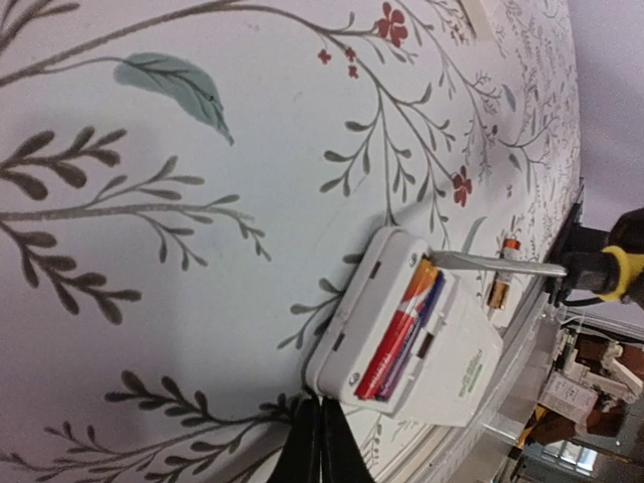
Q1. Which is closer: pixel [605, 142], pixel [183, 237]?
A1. Looks like pixel [183, 237].

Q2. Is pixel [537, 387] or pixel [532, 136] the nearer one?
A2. Pixel [532, 136].

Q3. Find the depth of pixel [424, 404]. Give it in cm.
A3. I'd say 11.1 cm.

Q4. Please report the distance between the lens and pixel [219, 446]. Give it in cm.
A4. It's about 7.6 cm away.

